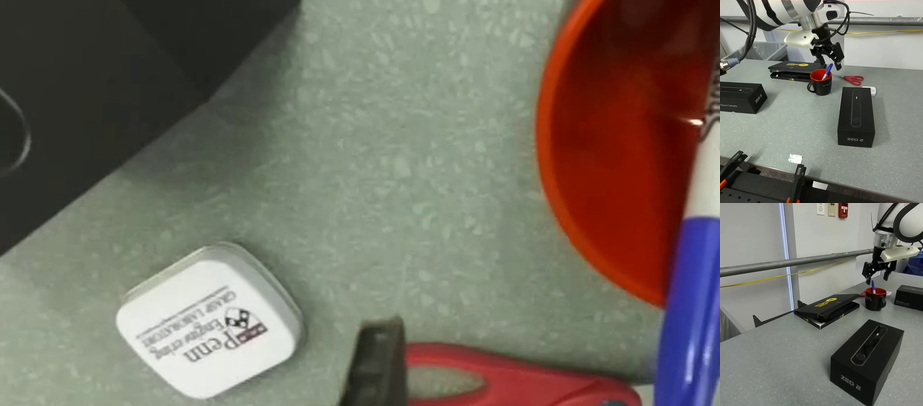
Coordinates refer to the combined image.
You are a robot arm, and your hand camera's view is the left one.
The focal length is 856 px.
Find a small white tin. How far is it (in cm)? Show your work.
Location: (211, 324)
Opposite edges: (174, 262), (245, 381)
Span in the image = √((245 - 174)² + (381 - 262)²) = 139 px
Physical span ≈ 5.2 cm
Depth = focal length · physical span / span in the image = 856 · 5.2 / 139 = 32.0 cm
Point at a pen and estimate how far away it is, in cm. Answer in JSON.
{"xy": [703, 327], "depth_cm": 17.0}
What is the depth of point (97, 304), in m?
0.326
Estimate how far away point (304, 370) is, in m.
0.330
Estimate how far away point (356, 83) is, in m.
0.263
